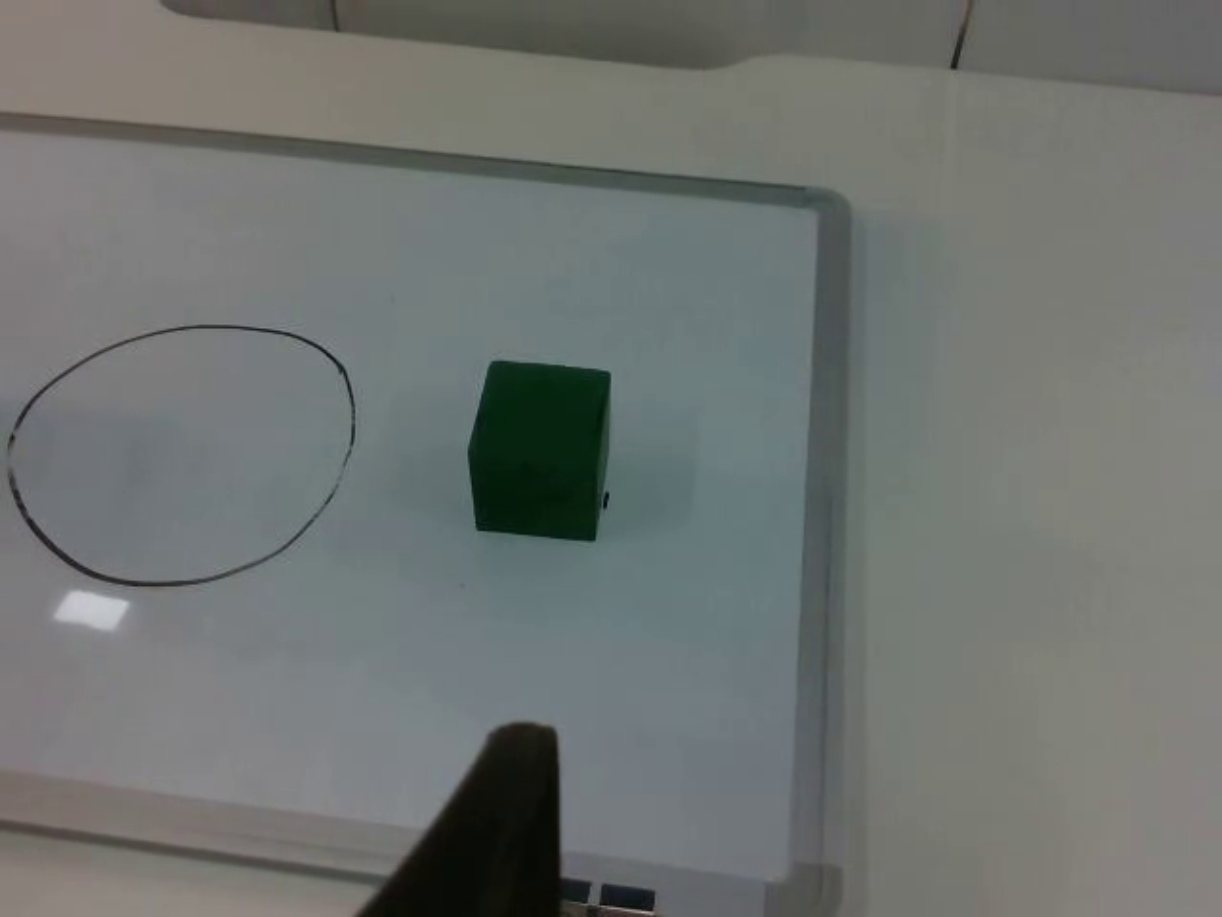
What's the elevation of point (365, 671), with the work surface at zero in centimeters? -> around 0.0 centimeters
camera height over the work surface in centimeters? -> around 37.4 centimeters
